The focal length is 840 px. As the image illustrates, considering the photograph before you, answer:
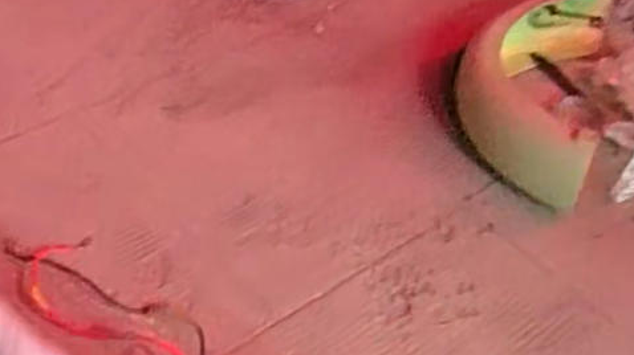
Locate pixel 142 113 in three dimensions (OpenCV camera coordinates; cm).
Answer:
(-22.4, -8.3, 106.7)

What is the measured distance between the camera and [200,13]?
1.212 metres

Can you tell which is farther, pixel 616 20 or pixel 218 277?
pixel 616 20

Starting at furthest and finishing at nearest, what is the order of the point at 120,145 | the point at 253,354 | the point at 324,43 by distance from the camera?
the point at 324,43, the point at 120,145, the point at 253,354

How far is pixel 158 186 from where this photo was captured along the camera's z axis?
0.993 metres

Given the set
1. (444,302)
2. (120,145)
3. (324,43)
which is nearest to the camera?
(444,302)

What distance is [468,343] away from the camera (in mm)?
879

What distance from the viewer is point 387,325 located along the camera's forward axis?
2.899 ft

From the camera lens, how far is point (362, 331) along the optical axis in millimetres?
867

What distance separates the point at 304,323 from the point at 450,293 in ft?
0.545

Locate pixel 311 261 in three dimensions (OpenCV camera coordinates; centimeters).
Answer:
(-0.7, 9.2, 92.1)

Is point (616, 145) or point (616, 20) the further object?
point (616, 20)

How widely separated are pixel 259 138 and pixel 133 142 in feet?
0.518

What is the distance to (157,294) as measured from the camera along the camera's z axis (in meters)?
0.846

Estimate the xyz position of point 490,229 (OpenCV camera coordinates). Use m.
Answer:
(0.199, 0.061, 1.007)

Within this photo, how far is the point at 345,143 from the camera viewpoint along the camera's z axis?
106.2cm

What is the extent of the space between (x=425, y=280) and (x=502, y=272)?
91 millimetres

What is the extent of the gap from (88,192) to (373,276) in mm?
353

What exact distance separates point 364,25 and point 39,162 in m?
0.525

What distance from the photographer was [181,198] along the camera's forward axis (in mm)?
982

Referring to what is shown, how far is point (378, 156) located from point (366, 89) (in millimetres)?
130

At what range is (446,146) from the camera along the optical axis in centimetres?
108.9

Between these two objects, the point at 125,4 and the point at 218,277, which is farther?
the point at 125,4
